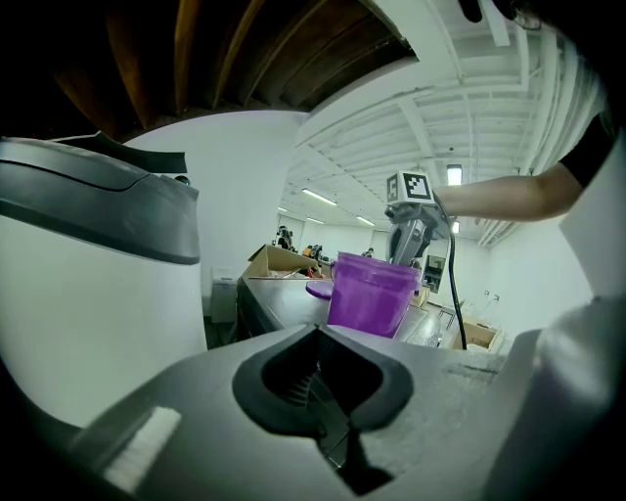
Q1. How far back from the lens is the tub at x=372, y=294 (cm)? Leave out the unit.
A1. 21.0

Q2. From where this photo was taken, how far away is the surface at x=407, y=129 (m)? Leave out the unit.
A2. 1.303

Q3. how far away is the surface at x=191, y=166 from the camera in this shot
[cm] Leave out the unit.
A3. 86.7

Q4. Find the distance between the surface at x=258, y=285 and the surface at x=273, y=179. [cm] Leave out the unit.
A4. 129.9

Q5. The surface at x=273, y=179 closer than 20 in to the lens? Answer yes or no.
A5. No.

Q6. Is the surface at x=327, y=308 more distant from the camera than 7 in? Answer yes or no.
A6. Yes.

